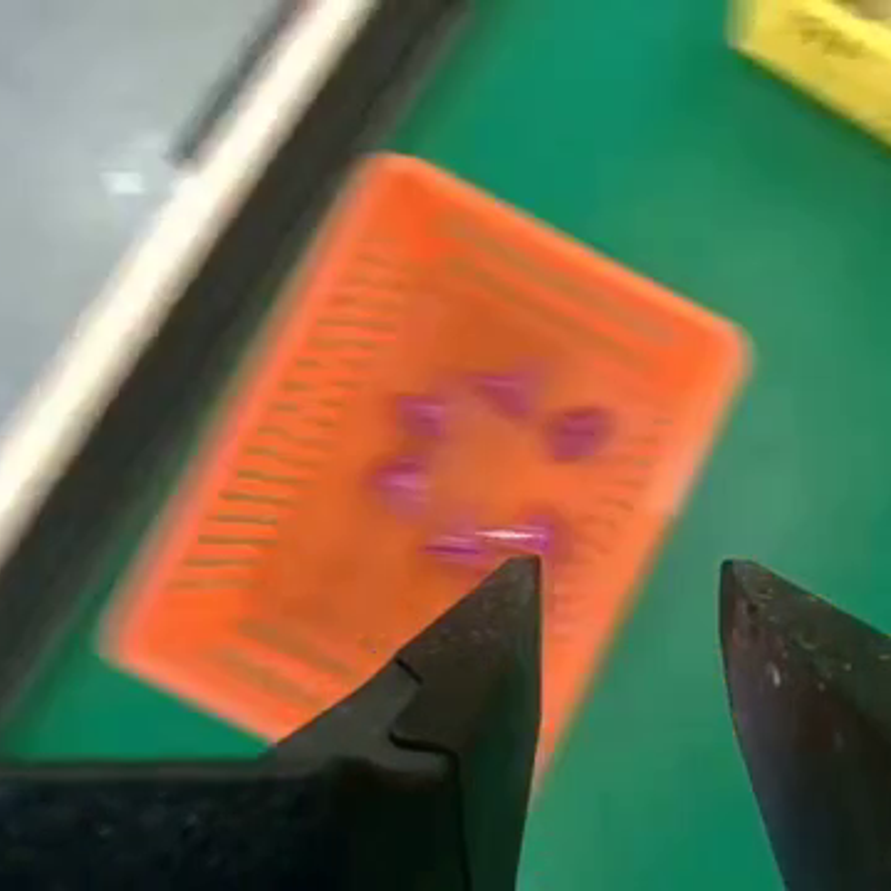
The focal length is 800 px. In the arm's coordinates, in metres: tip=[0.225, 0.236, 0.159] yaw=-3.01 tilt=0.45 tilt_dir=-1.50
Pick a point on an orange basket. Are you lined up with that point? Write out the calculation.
Orange basket: pixel (412, 471)
Where the gripper would land: (581, 557)
Gap right in the picture ≈ -0.056 m
Gap up in the picture ≈ 0.029 m
Picture right, in the arm's axes = (cos(yaw), sin(yaw)) = (cos(-3.01), sin(-3.01)) = (-0.991, -0.131)
Picture up, in the arm's axes = (-sin(yaw), cos(yaw)) = (0.131, -0.991)
Move = gap right · picture right + gap up · picture up = -0.056 · (-0.991, -0.131) + 0.029 · (0.131, -0.991) = (0.059, -0.021) m
Target = tip + move = (0.225, 0.236) + (0.059, -0.021) = (0.284, 0.215) m
Length of the move = √(0.059² + (-0.021)²) = 0.063 m
Lined up (within 0.02 m)? 0.063 ≥ 0.02, so no
